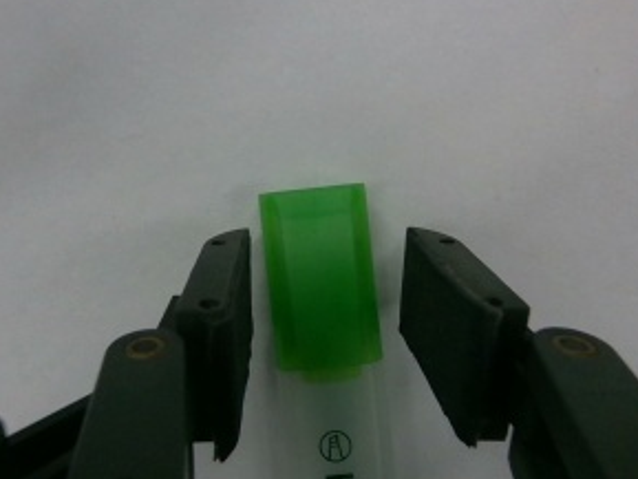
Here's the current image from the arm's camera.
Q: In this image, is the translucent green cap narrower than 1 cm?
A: no
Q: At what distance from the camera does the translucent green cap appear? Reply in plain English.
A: Somewhere near 11.0 cm.
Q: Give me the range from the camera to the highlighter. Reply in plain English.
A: Approximately 11.7 cm.
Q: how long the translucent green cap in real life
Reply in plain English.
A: I'd guess 4.1 cm.
